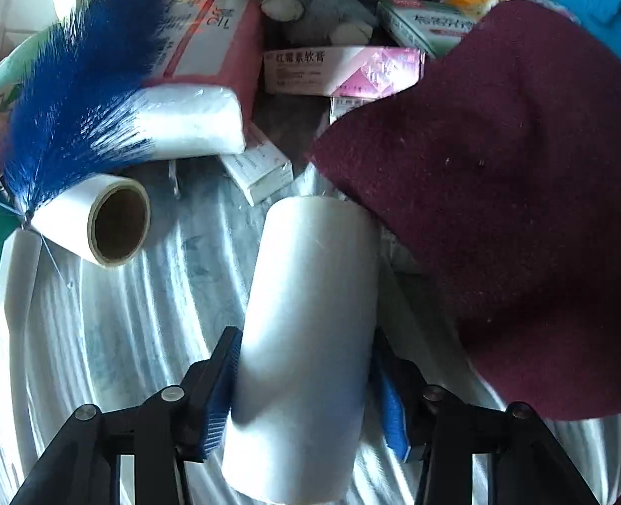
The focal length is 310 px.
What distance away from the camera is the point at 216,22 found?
11.7 centimetres

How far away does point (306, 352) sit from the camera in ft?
0.28

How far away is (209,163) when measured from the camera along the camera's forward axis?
164mm

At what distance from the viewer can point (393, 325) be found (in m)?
0.12

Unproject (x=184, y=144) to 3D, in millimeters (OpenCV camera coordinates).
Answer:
(-61, -52, 135)

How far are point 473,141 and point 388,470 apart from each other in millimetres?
130

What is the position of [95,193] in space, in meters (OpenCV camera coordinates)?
(-0.099, -0.028, 0.115)

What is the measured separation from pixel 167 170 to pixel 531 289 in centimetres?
18.9

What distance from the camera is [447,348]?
0.388ft

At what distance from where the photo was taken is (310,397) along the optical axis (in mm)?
80

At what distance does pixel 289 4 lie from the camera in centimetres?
13.0

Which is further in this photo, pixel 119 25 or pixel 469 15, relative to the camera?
pixel 469 15

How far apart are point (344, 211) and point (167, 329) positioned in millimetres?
98

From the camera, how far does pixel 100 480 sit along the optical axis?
4.3 centimetres

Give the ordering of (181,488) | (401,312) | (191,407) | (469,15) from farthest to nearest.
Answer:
(469,15), (401,312), (191,407), (181,488)

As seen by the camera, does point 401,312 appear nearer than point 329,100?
Yes

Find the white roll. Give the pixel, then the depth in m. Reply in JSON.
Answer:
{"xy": [305, 337], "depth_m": 0.086}

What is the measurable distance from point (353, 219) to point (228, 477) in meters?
0.10

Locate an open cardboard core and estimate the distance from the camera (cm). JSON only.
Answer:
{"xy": [110, 221], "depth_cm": 14.4}

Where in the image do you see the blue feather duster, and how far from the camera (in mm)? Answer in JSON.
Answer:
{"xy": [86, 77], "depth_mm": 86}
